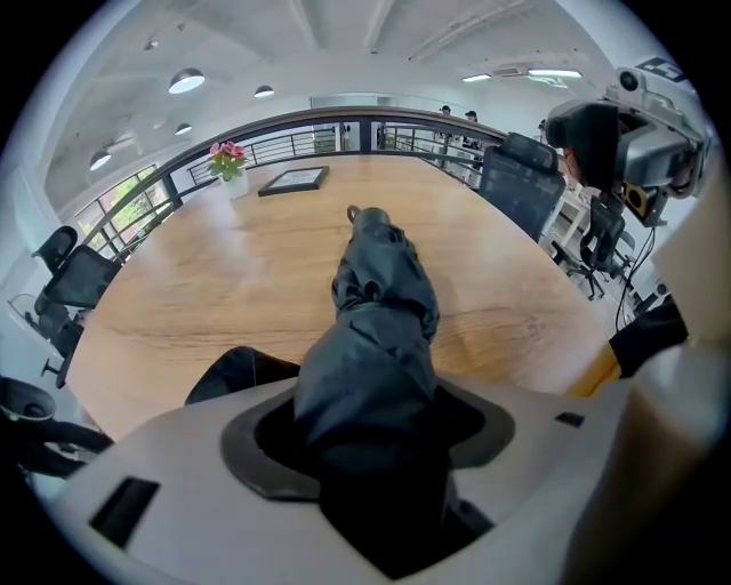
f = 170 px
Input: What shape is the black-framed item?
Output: It is rectangular and flat.
Input: how far the folded umbrella near (383, 286) from pixel (439, 146)
Measure in m. Roughly is fine.
Output: 3.35 meters
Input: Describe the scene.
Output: A wide fisheye view shows a wooden table in a bright office, with a dark folded umbrella lying in front of the gripper. A potted flower and a black-framed item sit toward the far side of the table. Black office chairs, railings and hanging lamps surround it, and part of a robot is visible on the right.
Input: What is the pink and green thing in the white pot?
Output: It is a small potted plant with pink flowers.
